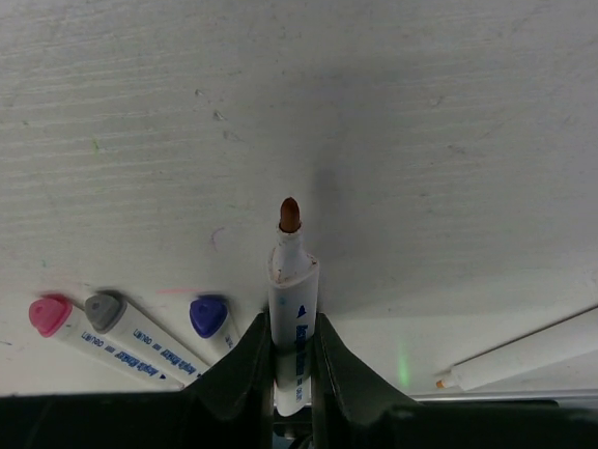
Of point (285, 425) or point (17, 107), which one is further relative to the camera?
point (285, 425)

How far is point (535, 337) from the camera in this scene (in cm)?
16.7

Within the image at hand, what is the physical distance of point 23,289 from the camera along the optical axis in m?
0.13

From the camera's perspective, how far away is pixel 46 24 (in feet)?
0.20

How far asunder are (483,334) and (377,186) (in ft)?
0.37

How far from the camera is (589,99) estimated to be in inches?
2.86

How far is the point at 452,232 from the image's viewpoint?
0.11m

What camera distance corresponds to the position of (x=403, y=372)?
21.6 cm

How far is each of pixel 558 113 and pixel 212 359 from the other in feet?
0.54

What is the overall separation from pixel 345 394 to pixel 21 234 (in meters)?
0.09

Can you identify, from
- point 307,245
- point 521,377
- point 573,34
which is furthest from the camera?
point 521,377

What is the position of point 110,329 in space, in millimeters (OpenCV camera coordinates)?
(-62, 34, 132)

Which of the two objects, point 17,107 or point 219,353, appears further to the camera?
point 219,353

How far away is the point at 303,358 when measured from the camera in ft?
0.40

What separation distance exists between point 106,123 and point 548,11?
0.07 m

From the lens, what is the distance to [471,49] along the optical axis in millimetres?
65

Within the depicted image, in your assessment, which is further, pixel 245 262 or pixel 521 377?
pixel 521 377

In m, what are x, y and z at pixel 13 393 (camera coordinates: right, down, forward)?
(-0.182, 0.108, 0.252)

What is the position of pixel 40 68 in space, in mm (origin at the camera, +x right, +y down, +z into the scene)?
(-42, -25, 67)

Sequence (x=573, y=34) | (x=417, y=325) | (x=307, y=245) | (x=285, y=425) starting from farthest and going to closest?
(x=285, y=425) → (x=417, y=325) → (x=307, y=245) → (x=573, y=34)

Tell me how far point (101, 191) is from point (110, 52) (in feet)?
0.12

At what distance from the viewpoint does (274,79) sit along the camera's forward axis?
69 mm

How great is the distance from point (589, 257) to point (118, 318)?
14.7 cm
